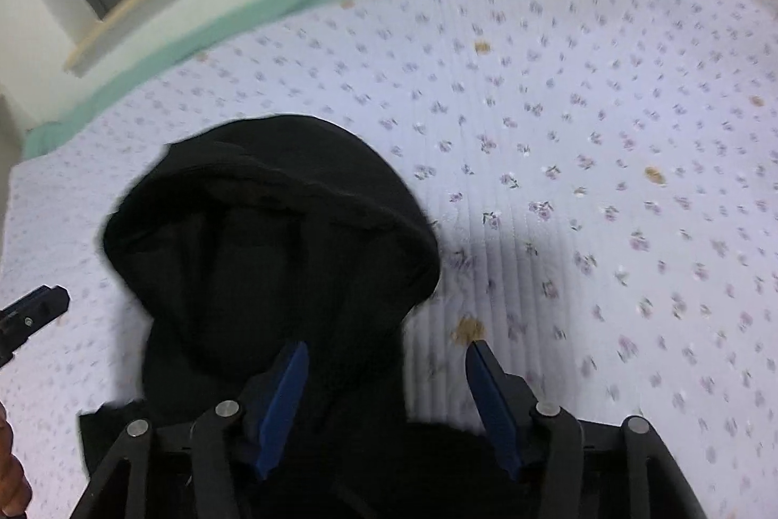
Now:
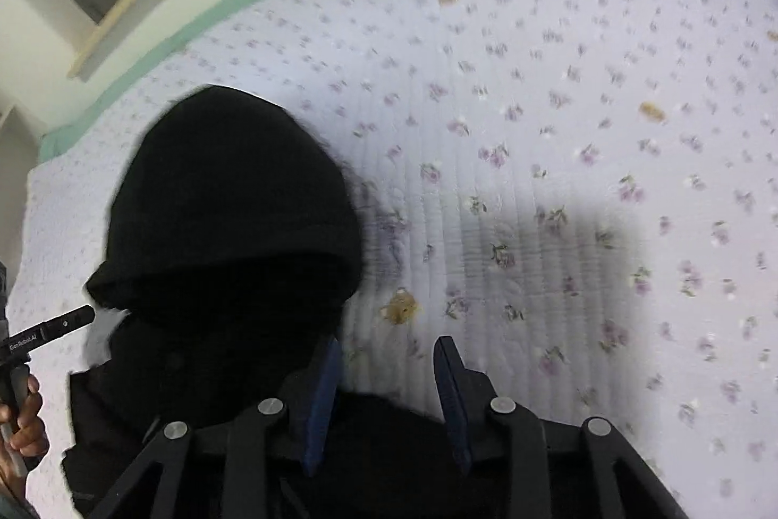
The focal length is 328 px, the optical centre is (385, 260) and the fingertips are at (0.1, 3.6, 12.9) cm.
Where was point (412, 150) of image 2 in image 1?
[472, 197]
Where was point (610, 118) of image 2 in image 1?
[624, 180]
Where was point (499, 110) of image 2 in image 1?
[540, 168]
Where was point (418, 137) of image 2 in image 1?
[476, 186]
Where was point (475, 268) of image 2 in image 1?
[529, 299]
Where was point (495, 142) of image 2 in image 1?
[540, 196]
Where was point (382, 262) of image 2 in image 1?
[449, 292]
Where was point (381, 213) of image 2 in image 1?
[447, 251]
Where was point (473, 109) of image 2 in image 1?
[519, 165]
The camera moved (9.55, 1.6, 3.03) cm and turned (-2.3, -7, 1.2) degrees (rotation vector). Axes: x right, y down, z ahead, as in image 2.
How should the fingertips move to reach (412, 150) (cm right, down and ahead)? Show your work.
Same point in image 1: (472, 197)
Lens distortion: small
Corrected for the turn = (472, 197) rotated by (2.3, 7, -1.2) degrees = (516, 178)
Shift in x = 516 - 412 = 104 px
Pixels from centre = 516 - 385 = 131 px
Depth = (focal length * move right - pixels from centre * move ahead) / shift = (328 * 9.55 - 131 * 3.03) / 104 = (3132.4 - 396.93) / 104 = 2735.47 / 104 = 26.3 cm
Right of the camera ~ 2.2 cm
Down from the camera ~ -9.2 cm
Offset = (right, down, depth) - fingertips = (2.2, -9.2, 26.3) - (0.1, 3.6, 12.9) = (2.1, -12.8, 13.4) cm
Would the fingertips close on that exact spot? no
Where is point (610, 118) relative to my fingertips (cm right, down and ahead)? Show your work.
Same point in image 1: (624, 180)
Lens distortion: too large to triangulate
Depth by eye ~ 20.2 cm
Right of the camera ~ 18.4 cm
Down from the camera ~ -11.6 cm
Offset = (right, down, depth) - fingertips = (18.4, -11.6, 20.2) - (0.1, 3.6, 12.9) = (18.3, -15.2, 7.3) cm
Would the fingertips close on that exact spot? no
